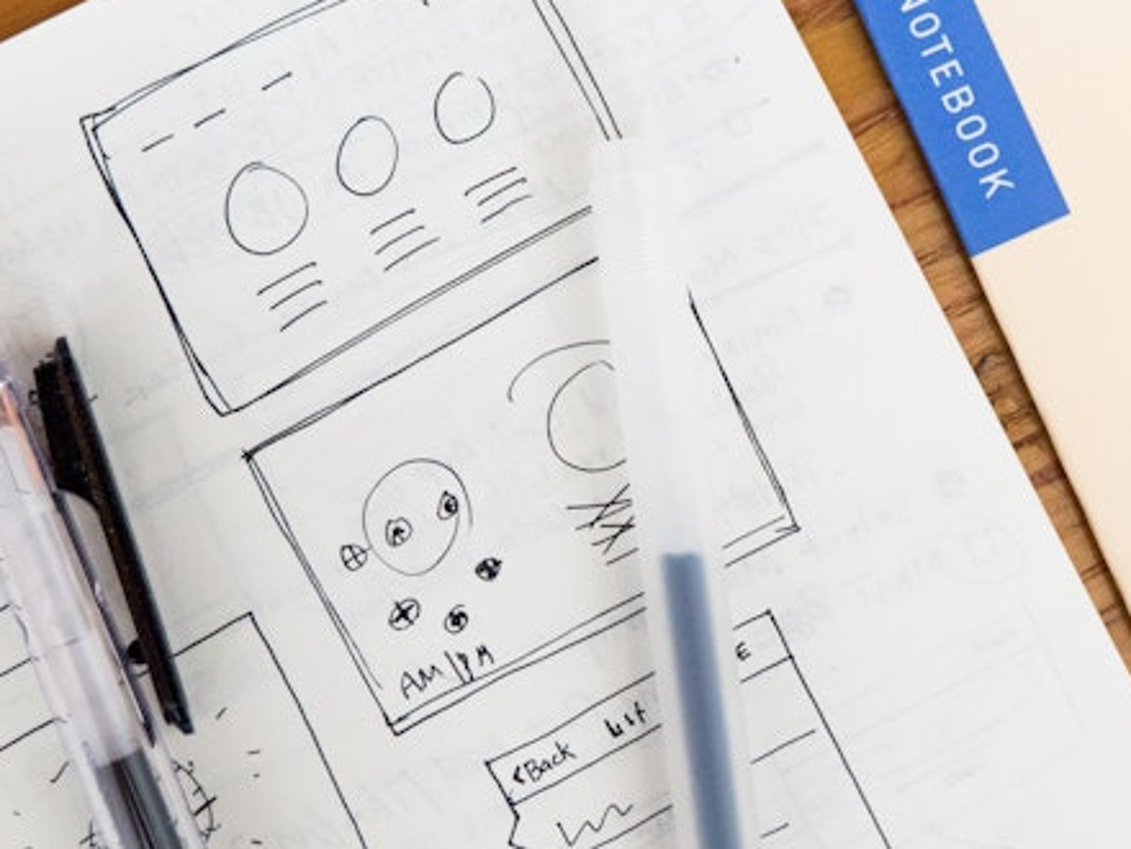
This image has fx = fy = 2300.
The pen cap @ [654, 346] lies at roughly 251 mm from the camera.
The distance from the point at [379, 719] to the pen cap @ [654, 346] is 50 mm.
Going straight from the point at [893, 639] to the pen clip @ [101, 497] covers 88 mm.
